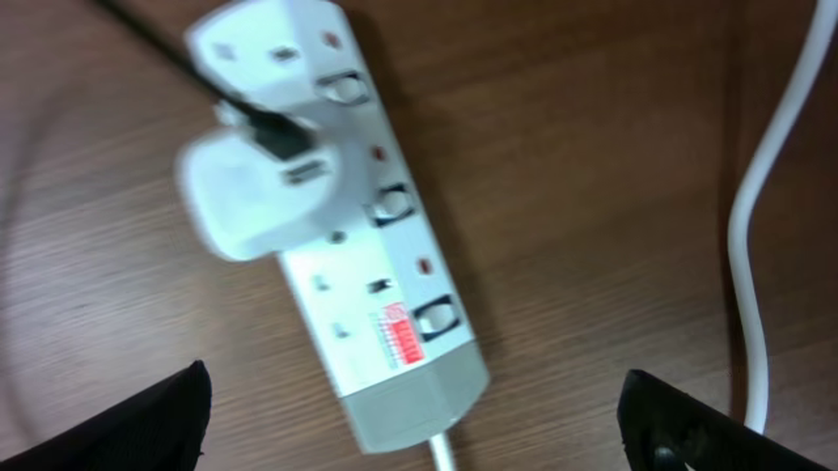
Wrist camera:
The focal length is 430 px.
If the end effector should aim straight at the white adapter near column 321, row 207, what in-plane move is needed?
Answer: Left by 34 mm, then up by 16 mm
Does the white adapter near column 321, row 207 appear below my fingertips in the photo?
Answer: No
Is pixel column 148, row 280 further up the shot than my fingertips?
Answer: Yes
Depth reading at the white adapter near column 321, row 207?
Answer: About 153 mm
